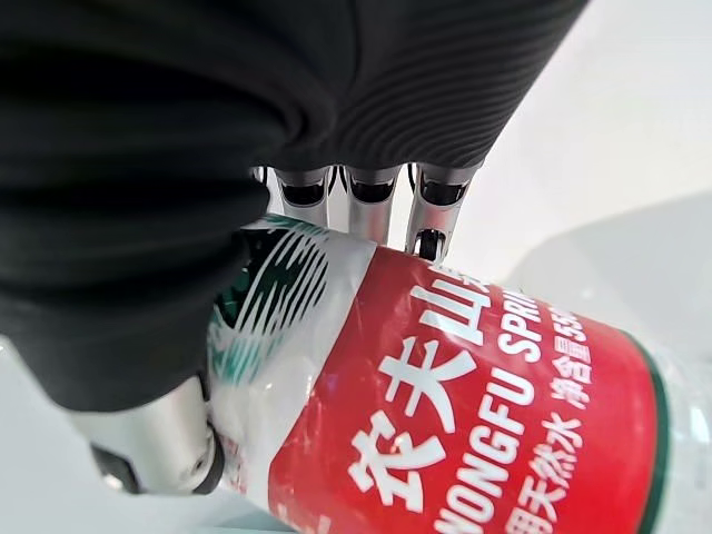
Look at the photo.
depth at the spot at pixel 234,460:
3.2in
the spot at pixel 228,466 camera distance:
3.2in
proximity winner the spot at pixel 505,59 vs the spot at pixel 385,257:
The spot at pixel 505,59
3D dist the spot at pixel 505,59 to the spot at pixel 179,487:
4.2in
